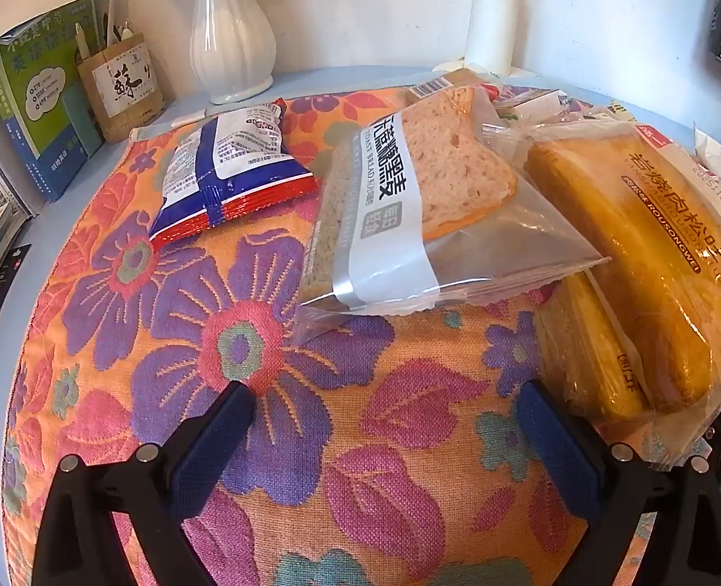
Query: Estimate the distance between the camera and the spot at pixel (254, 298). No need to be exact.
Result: 14 centimeters.
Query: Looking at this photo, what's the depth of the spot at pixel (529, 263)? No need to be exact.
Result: 8 centimeters.
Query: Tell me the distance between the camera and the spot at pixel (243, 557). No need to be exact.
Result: 8 centimeters.
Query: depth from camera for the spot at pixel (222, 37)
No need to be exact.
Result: 23 centimeters.
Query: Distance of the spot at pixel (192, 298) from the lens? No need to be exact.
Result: 14 centimeters.
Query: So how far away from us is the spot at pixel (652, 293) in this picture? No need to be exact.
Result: 6 centimeters.
